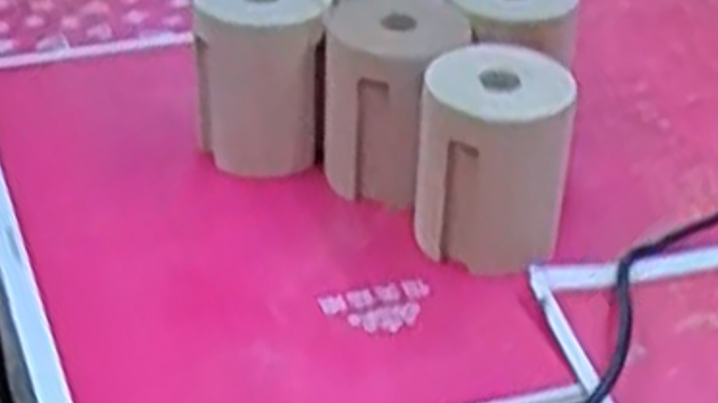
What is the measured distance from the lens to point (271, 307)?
0.76m

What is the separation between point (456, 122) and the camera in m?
0.74

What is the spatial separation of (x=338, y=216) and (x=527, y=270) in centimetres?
12.1

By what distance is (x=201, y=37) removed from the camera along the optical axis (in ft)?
2.66

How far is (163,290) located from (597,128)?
30.0 centimetres

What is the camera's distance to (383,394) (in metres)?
0.70

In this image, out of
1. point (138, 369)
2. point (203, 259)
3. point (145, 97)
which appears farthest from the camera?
point (145, 97)

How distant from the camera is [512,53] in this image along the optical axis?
78.7 cm

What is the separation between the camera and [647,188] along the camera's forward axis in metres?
0.84

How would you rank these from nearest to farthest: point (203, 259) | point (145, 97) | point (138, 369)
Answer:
point (138, 369), point (203, 259), point (145, 97)

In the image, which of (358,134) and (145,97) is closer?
(358,134)

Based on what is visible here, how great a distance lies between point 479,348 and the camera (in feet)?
2.37

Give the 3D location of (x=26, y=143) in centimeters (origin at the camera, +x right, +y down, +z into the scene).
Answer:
(-20.6, -3.5, 90.2)

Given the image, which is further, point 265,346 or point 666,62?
point 666,62

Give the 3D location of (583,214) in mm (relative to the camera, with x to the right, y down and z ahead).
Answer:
(126, 8, 803)

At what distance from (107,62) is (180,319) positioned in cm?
31.5

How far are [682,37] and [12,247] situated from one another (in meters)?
0.48

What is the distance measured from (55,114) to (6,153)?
0.240ft

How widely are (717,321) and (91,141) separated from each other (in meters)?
0.40

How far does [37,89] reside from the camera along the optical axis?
972 mm

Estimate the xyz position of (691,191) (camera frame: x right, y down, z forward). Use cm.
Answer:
(19.7, -0.6, 84.7)

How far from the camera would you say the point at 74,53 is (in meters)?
1.00

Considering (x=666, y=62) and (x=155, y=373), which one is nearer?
(x=155, y=373)
